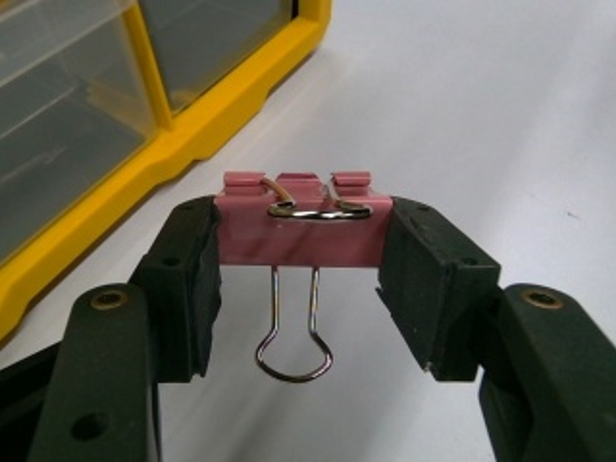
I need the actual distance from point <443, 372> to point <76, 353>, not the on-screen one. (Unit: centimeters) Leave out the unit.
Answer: 6.6
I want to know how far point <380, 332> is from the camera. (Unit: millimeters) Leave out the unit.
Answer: 172
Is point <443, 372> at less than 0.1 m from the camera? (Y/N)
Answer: Y
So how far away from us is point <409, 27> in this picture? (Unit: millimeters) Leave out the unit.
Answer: 298
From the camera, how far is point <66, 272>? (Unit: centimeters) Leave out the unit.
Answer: 18.0
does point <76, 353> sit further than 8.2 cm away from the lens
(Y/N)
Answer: N
